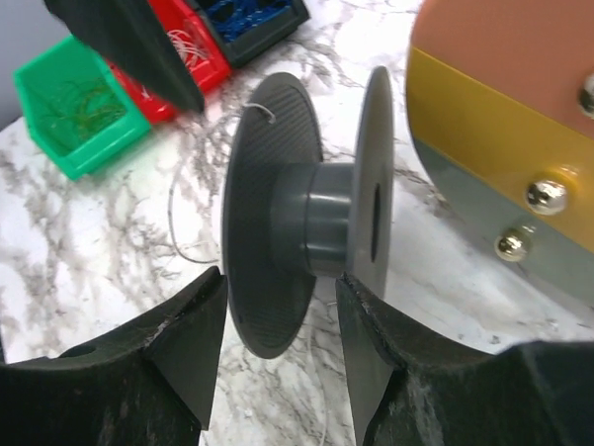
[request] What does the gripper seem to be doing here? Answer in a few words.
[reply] Reaching for a grey spool
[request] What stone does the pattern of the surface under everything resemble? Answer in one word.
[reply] Marble
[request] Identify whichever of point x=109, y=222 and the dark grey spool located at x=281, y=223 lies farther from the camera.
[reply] Of the two, point x=109, y=222 and the dark grey spool located at x=281, y=223, the farther is point x=109, y=222.
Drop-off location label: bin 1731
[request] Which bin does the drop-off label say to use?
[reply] Bin 1731
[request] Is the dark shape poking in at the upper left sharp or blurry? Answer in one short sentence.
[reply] It is blurry and out of focus.
